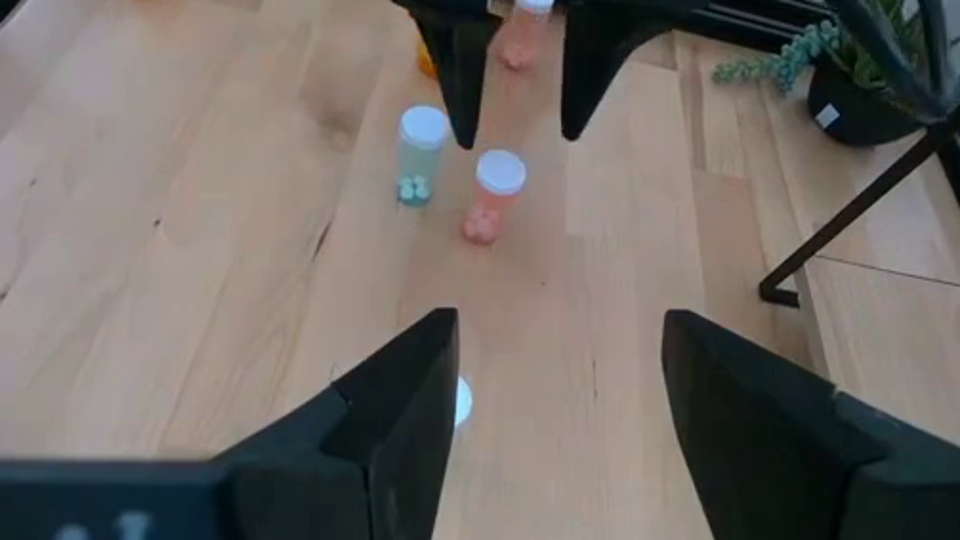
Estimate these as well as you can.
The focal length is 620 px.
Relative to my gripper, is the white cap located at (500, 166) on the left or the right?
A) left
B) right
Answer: A
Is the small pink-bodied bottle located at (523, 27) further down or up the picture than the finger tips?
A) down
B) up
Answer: B
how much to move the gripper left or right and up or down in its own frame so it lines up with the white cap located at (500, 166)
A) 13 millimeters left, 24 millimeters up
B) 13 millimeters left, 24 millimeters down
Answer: B
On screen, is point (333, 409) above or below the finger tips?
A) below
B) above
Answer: A
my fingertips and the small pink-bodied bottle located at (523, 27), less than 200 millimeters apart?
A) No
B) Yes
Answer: A
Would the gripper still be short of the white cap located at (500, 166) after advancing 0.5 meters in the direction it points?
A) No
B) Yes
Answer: A
